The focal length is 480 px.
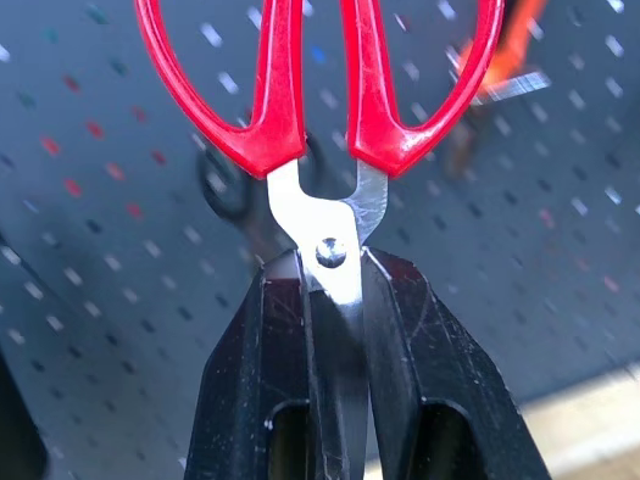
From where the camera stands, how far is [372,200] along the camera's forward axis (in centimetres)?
10.2

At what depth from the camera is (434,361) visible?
0.223 feet

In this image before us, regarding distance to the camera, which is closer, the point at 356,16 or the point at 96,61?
the point at 356,16

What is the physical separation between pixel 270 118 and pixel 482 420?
0.223 feet

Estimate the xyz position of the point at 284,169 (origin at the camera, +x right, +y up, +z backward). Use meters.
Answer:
(-0.007, 0.015, -0.100)

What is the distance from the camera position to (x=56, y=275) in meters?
0.267

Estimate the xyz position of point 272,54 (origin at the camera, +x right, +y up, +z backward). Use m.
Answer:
(-0.010, 0.038, -0.097)

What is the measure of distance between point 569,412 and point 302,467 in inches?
15.45

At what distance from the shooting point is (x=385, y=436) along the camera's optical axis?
0.243ft

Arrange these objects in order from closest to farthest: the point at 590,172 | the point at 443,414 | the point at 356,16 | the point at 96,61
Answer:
the point at 443,414 → the point at 356,16 → the point at 96,61 → the point at 590,172

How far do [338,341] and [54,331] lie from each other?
246mm

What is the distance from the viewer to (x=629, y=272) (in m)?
0.350

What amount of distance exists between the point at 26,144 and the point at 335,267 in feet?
0.719

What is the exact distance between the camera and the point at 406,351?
6.9cm

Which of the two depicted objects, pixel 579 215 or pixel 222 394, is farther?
pixel 579 215

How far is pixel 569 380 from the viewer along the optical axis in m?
0.387

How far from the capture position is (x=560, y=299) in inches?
13.74
